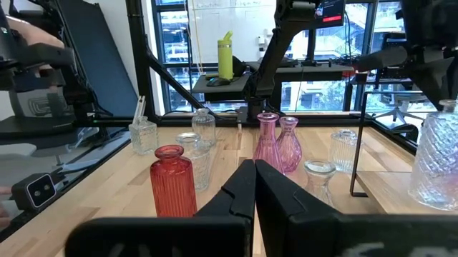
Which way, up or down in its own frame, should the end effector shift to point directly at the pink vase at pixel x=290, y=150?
You'd move down.
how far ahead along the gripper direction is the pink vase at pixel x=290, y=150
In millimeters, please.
Estimated 329 millimeters.
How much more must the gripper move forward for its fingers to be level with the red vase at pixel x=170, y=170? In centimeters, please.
Approx. 14.3 centimeters.
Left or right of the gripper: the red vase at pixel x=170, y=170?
Left, I think.
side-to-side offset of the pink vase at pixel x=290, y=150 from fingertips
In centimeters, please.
Around 10.1 centimeters to the right.
